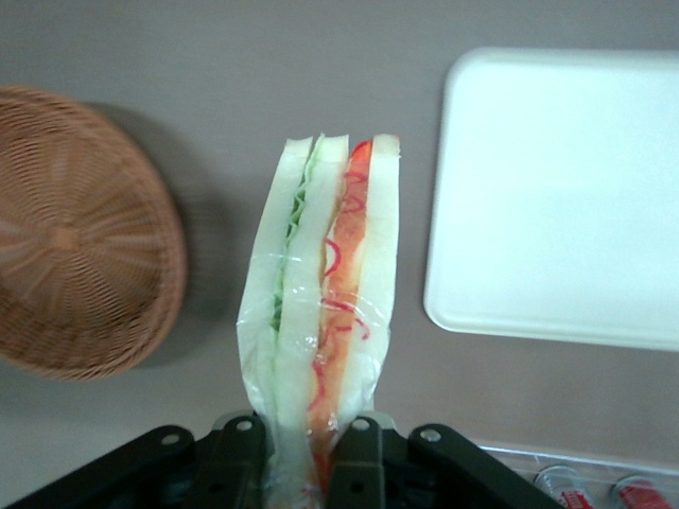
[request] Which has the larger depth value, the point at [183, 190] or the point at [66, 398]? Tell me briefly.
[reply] Farther: the point at [66, 398]
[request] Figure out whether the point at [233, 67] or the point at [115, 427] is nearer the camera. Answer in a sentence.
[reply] That would be the point at [233, 67].
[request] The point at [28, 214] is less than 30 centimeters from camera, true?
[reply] no
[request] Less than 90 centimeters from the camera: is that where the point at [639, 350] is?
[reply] yes
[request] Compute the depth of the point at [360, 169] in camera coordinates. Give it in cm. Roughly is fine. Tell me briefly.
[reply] Depth: 16 centimeters.
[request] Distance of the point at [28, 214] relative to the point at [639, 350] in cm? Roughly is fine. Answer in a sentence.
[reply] The distance is about 66 centimeters.
